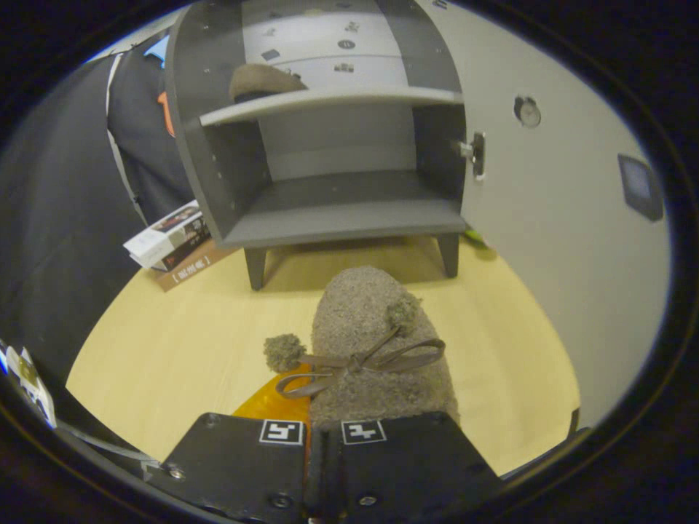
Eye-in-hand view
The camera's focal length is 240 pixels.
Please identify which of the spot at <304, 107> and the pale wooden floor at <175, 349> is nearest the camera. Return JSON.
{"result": "pale wooden floor at <175, 349>"}
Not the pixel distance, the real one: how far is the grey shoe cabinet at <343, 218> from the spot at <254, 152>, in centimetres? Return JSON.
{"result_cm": 27.3}
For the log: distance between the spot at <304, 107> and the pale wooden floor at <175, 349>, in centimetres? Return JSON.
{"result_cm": 50.4}
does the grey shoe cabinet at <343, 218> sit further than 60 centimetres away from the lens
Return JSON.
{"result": false}
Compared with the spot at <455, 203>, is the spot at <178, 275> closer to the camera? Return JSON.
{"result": false}
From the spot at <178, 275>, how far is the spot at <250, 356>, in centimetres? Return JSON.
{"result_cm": 29.6}
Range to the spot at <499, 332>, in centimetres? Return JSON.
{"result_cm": 26.8}
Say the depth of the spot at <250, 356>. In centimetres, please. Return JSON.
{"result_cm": 26.4}
